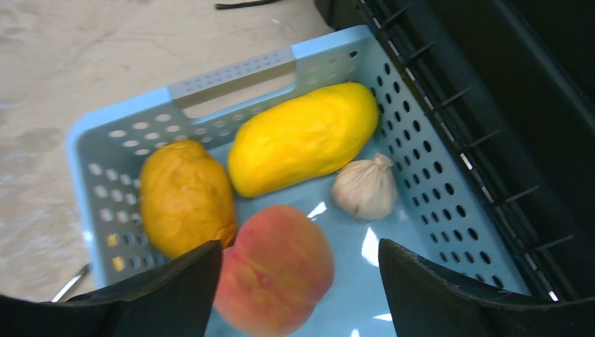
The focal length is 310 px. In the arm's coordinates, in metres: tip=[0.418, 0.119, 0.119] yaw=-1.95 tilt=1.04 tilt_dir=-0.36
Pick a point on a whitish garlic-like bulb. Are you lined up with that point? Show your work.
Whitish garlic-like bulb: pixel (364, 186)
Where the gripper would land if lowered vertically: (299, 249)
Gap right in the picture ≈ 0.044 m
Gap up in the picture ≈ 0.043 m
Picture right, in the arm's axes = (cos(yaw), sin(yaw)) = (cos(-1.95), sin(-1.95)) = (-0.370, -0.929)
Picture up, in the arm's axes = (-sin(yaw), cos(yaw)) = (0.929, -0.370)
Move = gap right × picture right + gap up × picture up = 0.044 × (-0.370, -0.929) + 0.043 × (0.929, -0.370) = (0.024, -0.057) m
New position = tip + move = (0.418, 0.119) + (0.024, -0.057) = (0.442, 0.062) m
Distance to move = √(0.024² + (-0.057)²) = 0.062 m
Lined up (within 0.02 m)? 0.062 ≥ 0.02, so no
